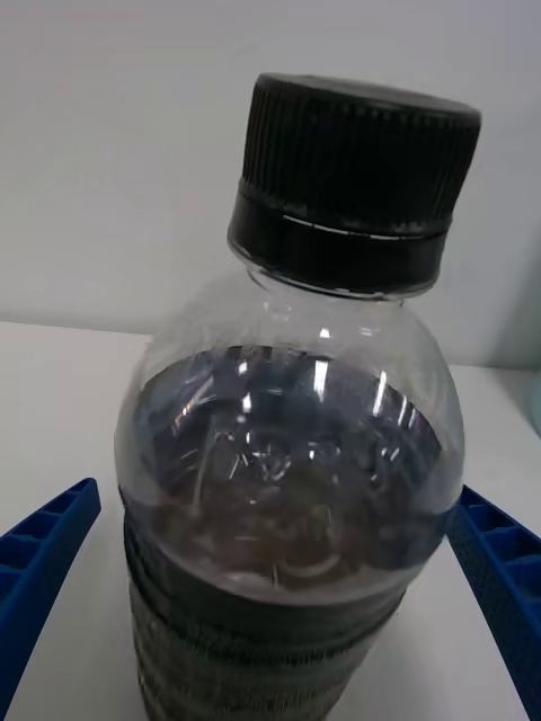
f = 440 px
(1) quick q: point (524,359) under 0.9 metres from the cam?
Solution: Yes.
(2) Estimate the real-world distance between point (121,288) and point (124,205). Measure in meters. Roughly is fine.
Solution: That's roughly 0.06 metres.
(3) Does the camera see point (121,288) at a greater distance than point (201,136)?
Solution: Yes.
(4) Give me the depth of point (87,74). Measure in meters. Roughly is fine.
Solution: Depth: 0.24 metres.
(5) What is the depth value of point (488,393), in meters? Roughly is fine.
Solution: It's about 0.33 metres away.
(6) Range to point (124,205), in meters? Roughly is fine.
Solution: About 0.28 metres.
(7) Not the pixel distance, the real one: how far is point (471,453) from point (524,359), in meters? Roughly is fine.
Solution: Best guess: 0.13 metres.
(8) How far does point (471,453) lie from the point of view of this shot, in meters? Roughly is fine.
Solution: 0.28 metres.
